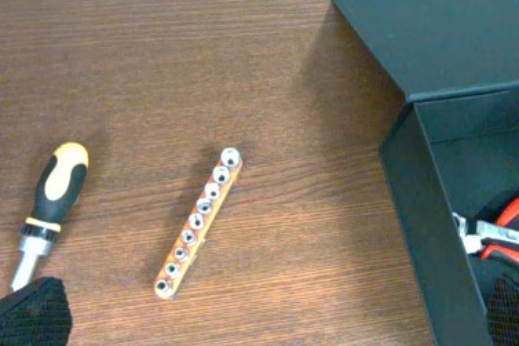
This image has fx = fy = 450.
Prompt: In this wrist-cam shot, is the pliers right of the fingers?
Response: Yes.

Prompt: Would a 0.093 metres advance of the TCP along its approach vector fall short of the pliers?
Response: Yes.

